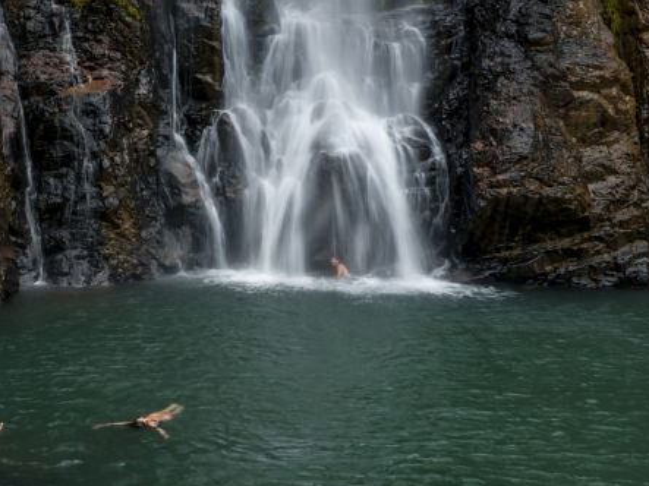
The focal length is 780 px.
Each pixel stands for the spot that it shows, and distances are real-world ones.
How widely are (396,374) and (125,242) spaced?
38.1 ft

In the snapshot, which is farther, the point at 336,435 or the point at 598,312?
the point at 598,312

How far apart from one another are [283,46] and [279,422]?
1843cm

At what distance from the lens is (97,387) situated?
14.0 metres

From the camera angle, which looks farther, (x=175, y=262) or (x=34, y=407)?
(x=175, y=262)

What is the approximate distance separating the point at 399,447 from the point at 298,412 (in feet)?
6.65

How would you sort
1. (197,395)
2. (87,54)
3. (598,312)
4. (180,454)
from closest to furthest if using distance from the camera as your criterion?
(180,454)
(197,395)
(598,312)
(87,54)

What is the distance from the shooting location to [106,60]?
24.4 meters

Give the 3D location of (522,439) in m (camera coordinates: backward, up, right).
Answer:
(-12.18, -3.03, 3.04)

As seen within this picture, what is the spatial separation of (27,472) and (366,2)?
2389cm

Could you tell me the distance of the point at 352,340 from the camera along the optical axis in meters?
17.3

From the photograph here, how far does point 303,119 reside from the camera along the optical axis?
26871mm

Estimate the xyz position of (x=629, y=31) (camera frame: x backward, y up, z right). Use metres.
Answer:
(-25.37, 6.82, 9.80)

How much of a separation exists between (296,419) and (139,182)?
13.8m

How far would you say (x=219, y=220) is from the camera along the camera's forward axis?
1002 inches

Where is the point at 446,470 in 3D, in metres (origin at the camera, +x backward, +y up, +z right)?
(-11.09, -3.20, 1.71)

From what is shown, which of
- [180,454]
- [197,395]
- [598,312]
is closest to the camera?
[180,454]

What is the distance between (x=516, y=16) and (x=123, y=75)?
12.8 metres

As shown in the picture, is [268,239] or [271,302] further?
[268,239]

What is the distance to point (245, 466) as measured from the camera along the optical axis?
1101 centimetres

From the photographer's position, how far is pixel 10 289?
2075cm

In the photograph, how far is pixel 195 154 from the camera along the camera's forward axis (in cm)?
2584

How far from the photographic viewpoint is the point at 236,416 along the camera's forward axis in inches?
506
